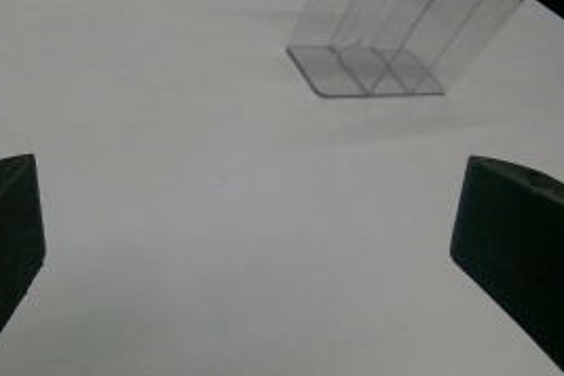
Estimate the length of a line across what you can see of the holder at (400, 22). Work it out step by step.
Actual span ≈ 14.0 cm
Edge pixels: (303, 7), (516, 7)
Span in pixels = 516 − 303 = 213 px
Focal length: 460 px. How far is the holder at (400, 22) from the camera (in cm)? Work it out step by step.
Distance = focal length × actual span ÷ span in pixels = 460 × 14.0 ÷ 213 = 30.2 cm
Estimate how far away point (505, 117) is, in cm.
36.9
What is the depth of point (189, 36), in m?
0.321
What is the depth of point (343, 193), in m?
0.259
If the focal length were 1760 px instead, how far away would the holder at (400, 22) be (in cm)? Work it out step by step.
Distance = focal length × actual span ÷ span in pixels = 1760 × 14.0 ÷ 213 = 115.7 cm
